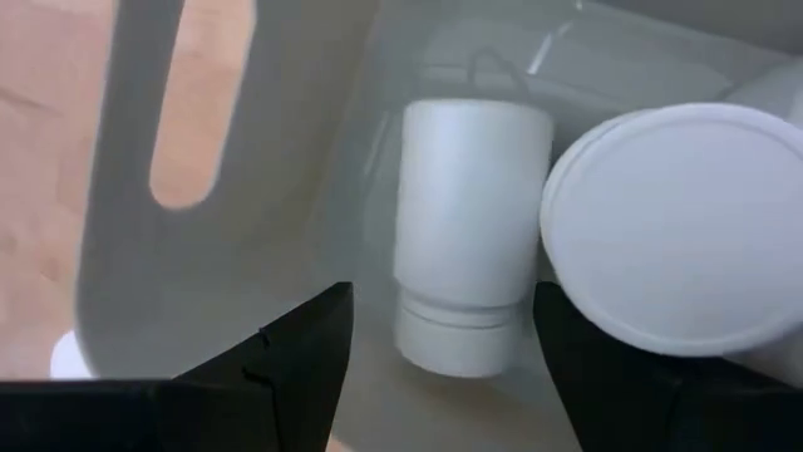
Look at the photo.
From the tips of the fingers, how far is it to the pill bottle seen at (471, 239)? 26 millimeters.
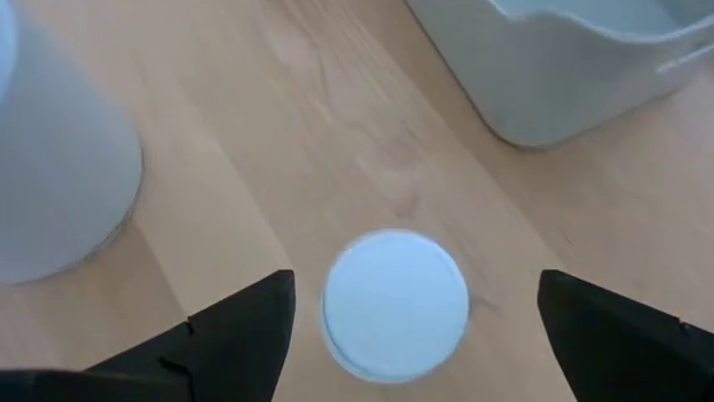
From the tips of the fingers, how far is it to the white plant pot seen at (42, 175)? 123 millimeters.
